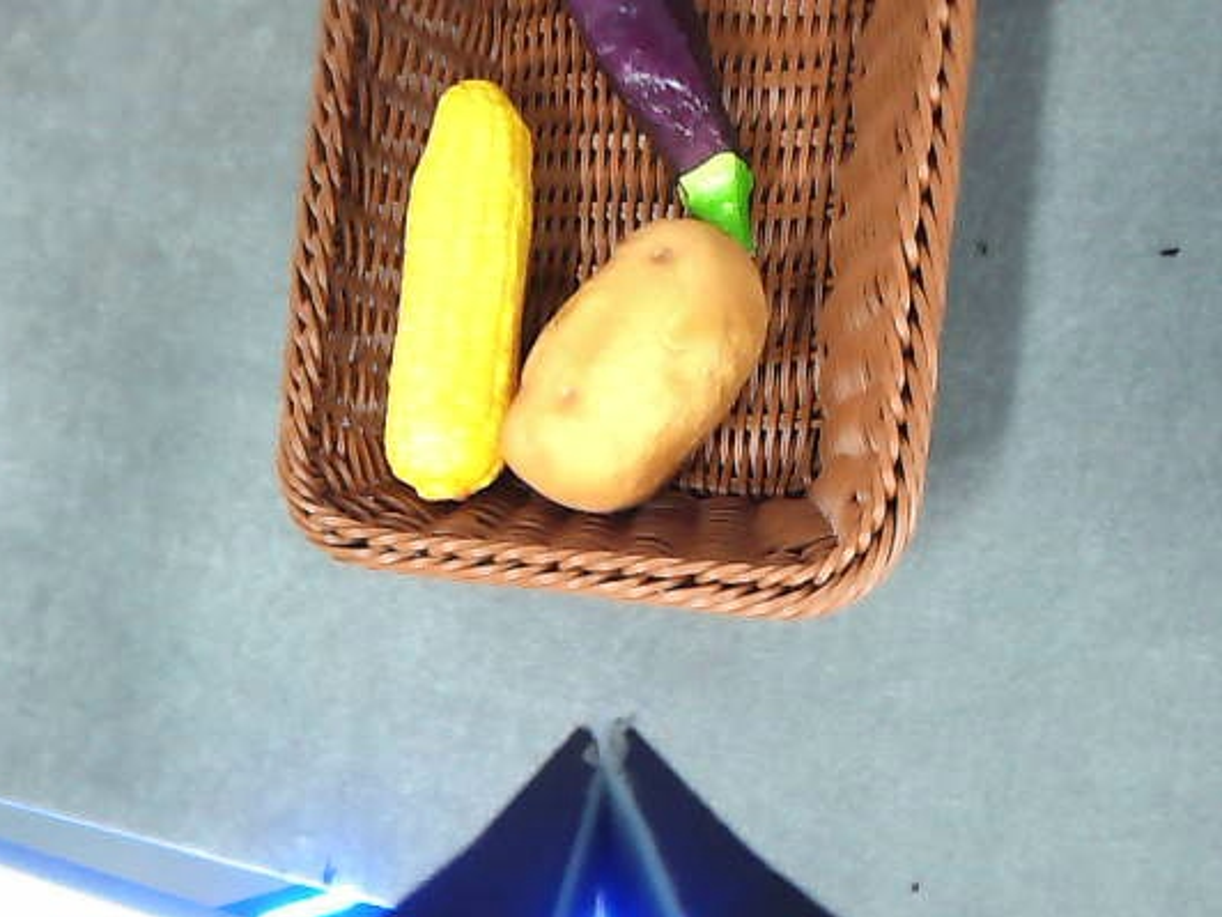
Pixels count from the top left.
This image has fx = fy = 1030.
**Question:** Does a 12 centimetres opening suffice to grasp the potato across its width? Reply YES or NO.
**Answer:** YES

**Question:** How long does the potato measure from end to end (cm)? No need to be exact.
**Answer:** Lengthwise, the potato comes in at around 9 centimetres.

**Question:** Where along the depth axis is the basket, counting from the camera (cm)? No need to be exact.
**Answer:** The distance between the camera and the basket comes out to 30 centimetres.

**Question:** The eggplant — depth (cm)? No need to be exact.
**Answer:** The camera sees the eggplant at a depth of 31 centimetres.

